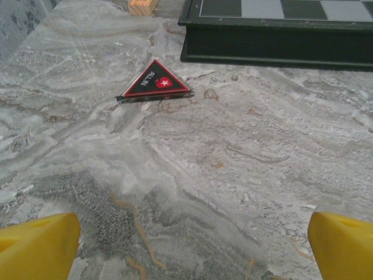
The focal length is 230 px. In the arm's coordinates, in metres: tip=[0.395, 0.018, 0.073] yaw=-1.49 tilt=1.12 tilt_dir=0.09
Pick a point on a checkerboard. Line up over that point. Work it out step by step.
Checkerboard: at (280, 30)
Where the gripper would land: (194, 256)
Error right in the image ≈ 0.080 m
Error up in the image ≈ 0.180 m
Image right, in the arm's axes = (cos(yaw), sin(yaw)) = (cos(-1.49), sin(-1.49)) = (0.081, -0.997)
Image up, in the arm's axes = (-sin(yaw), cos(yaw)) = (0.997, 0.081)
Move = error right * image right + error up * image up = 0.080 * (0.081, -0.997) + 0.180 * (0.997, 0.081) = (0.186, -0.065) m
Target = tip + move = (0.395, 0.018) + (0.186, -0.065) = (0.581, -0.047) m
Distance to move = sqrt(0.186^2 + (-0.065)^2) = 0.197 m
Lined up before the move (within 0.02 m)? 0.197 >= 0.02, so no
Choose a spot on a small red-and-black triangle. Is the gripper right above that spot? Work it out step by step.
Small red-and-black triangle: at (154, 85)
Where the gripper would land: (194, 256)
Error right in the image ≈ -0.037 m
Error up in the image ≈ 0.143 m
Image right, in the arm's axes = (cos(yaw), sin(yaw)) = (cos(-1.49), sin(-1.49)) = (0.081, -0.997)
Image up, in the arm's axes = (-sin(yaw), cos(yaw)) = (0.997, 0.081)
Move = error right * image right + error up * image up = -0.037 * (0.081, -0.997) + 0.143 * (0.997, 0.081) = (0.140, 0.048) m
Target = tip + move = (0.395, 0.018) + (0.140, 0.048) = (0.535, 0.066) m
Distance to move = sqrt(0.140^2 + 0.048^2) = 0.148 m
Lined up (within 0.02 m)? 0.148 >= 0.02, so no
